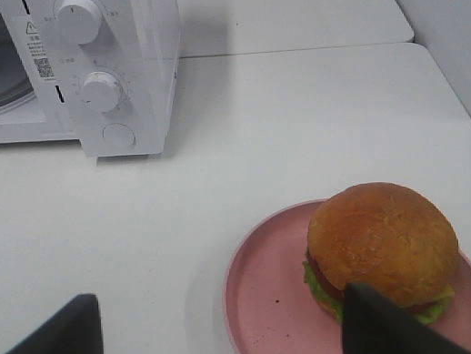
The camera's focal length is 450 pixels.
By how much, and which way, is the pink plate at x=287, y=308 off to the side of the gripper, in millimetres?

right 67 mm

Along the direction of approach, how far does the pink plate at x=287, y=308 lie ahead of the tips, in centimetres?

23.0 cm

